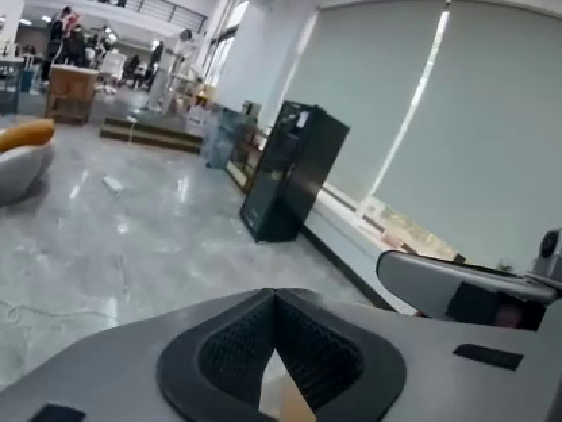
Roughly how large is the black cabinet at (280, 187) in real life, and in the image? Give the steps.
Real span ≈ 103.3 cm
Endpoints: (255, 239), (321, 109)
Span in pixels = √((321 - 255)² + (239 - 109)²) = 146 px
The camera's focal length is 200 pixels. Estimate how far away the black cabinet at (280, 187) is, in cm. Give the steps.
Depth = focal length × real span / span in pixels = 200 × 103.3 / 146 = 141.5 cm
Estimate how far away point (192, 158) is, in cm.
273.7
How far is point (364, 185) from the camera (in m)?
1.678
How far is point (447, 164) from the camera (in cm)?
114.8
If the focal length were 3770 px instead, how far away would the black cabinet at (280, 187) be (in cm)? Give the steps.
Depth = focal length × real span / span in pixels = 3770 × 103.3 / 146 = 2667.4 cm
